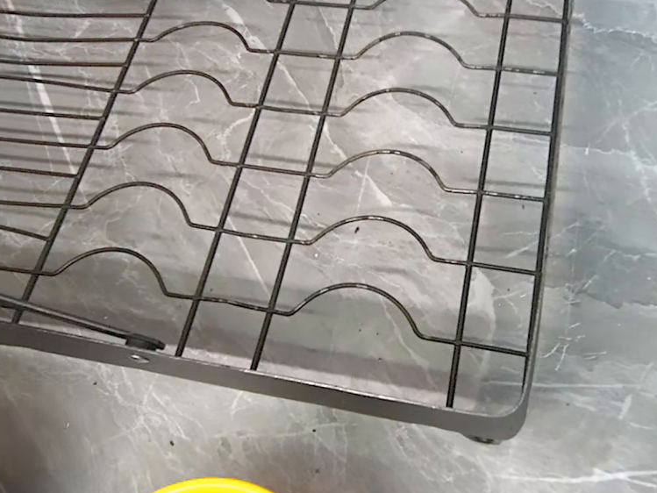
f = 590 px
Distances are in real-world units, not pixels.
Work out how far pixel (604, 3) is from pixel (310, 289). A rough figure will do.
24 centimeters
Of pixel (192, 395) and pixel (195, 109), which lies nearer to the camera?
pixel (192, 395)
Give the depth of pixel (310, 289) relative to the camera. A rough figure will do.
31 centimeters
